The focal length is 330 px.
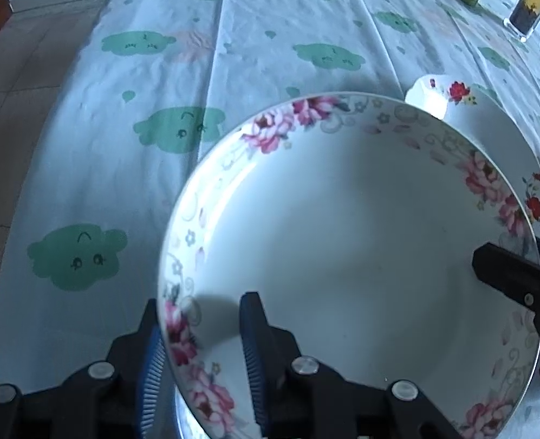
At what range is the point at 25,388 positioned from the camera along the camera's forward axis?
14.1 centimetres

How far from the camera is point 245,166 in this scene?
0.476 ft

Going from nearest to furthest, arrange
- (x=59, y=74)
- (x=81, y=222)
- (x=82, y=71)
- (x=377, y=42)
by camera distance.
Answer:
(x=81, y=222) → (x=82, y=71) → (x=377, y=42) → (x=59, y=74)

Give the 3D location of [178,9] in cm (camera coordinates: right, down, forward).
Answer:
(-8.8, -22.9, 29.7)

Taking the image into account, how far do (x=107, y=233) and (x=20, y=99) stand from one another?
1.563 meters

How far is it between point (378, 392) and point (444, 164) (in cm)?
12.5

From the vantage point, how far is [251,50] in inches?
10.95

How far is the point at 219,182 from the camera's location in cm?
13.6

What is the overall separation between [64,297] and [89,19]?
6.505ft

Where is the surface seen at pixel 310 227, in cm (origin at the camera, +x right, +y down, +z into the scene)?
(1.9, 0.4, 15.1)

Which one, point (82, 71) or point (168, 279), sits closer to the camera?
point (168, 279)

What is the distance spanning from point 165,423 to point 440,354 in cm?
14.8

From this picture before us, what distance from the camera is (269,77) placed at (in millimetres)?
265

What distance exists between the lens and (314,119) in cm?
15.3

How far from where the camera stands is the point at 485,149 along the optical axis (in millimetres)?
278

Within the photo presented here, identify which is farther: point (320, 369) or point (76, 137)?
point (76, 137)

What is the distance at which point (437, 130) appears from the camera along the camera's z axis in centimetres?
15.2

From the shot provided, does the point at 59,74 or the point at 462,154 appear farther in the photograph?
the point at 59,74

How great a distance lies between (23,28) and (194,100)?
215.1cm

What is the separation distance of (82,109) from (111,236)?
11.7 cm

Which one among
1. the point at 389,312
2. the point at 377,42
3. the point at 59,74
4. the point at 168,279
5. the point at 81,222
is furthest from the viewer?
the point at 59,74

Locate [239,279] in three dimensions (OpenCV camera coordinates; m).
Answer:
(-0.012, 0.025, 0.135)

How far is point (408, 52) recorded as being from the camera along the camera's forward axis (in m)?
0.324
